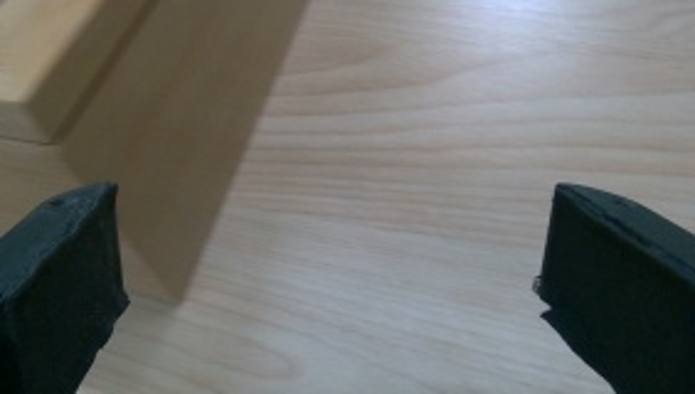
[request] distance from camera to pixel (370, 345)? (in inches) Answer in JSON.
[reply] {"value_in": 5.8}
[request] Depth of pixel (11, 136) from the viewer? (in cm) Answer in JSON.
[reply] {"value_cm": 9.9}
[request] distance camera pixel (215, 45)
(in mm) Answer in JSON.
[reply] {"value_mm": 156}
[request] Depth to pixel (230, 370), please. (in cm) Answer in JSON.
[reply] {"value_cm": 14.6}
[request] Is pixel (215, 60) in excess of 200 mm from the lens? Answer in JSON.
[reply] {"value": false}
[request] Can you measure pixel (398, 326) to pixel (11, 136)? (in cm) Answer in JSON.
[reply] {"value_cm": 10.7}
